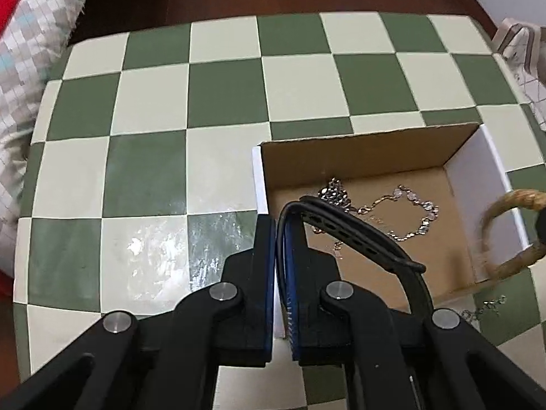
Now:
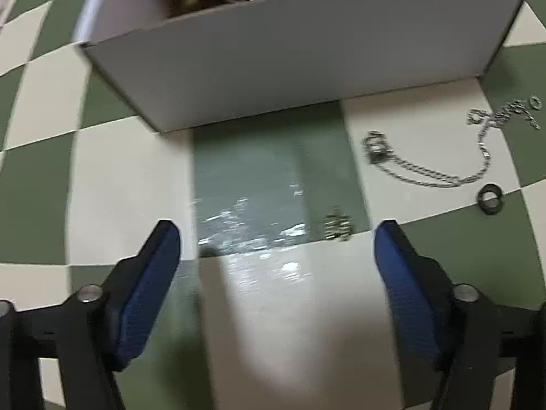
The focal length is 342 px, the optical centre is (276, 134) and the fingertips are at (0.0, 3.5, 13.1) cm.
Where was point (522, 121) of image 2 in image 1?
[492, 313]
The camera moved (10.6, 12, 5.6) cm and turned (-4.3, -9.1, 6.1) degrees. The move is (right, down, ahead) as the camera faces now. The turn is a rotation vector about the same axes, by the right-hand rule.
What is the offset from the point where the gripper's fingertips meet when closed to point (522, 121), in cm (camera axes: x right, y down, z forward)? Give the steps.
Match in image 1: (492, 313)
Lens distortion: too large to triangulate
Estimated depth ≈ 13.9 cm
Right of the camera ≈ 12.4 cm
Down from the camera ≈ -0.6 cm
From the fingertips = (right, down, depth) − fingertips = (12.4, -0.6, 13.9) − (0.0, 3.5, 13.1) = (12.4, -4.1, 0.8) cm
Would closing now pinch that exact spot? no
